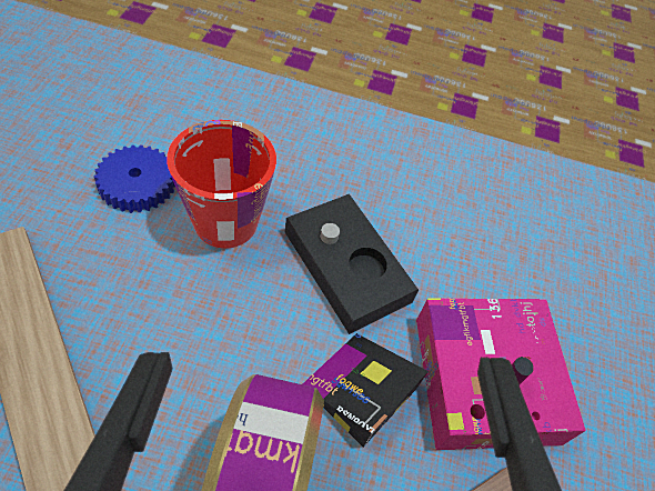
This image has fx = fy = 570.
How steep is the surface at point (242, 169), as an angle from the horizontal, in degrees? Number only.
81
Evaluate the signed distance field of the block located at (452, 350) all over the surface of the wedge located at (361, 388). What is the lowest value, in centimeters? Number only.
0.5
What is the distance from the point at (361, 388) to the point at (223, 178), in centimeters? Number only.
15.1
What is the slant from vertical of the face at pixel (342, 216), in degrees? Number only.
90
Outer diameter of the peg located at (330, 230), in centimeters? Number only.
1.1
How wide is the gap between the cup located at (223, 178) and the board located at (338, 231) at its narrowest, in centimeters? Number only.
1.5
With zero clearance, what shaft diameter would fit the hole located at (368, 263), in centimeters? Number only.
2.2
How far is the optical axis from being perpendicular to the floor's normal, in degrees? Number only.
55
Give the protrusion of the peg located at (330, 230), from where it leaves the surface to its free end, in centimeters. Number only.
0.6
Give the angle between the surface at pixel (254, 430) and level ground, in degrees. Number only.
14
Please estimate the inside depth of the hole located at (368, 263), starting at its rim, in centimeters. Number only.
0.9
